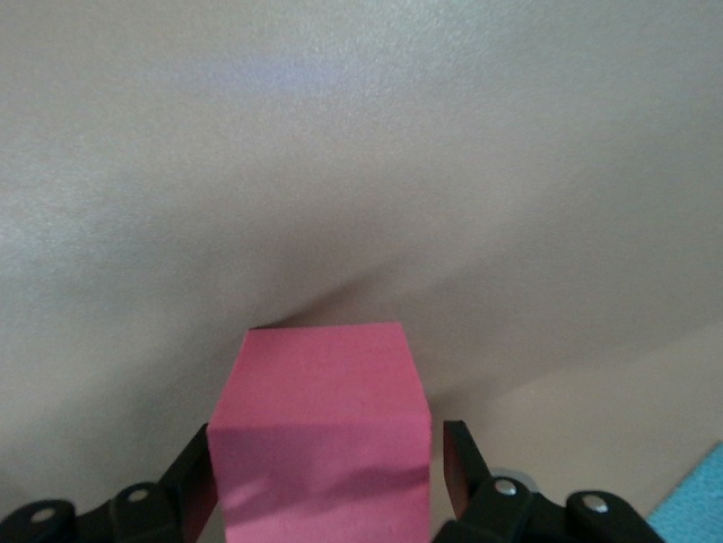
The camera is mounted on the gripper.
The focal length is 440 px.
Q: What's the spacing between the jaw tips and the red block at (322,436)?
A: 54 millimeters
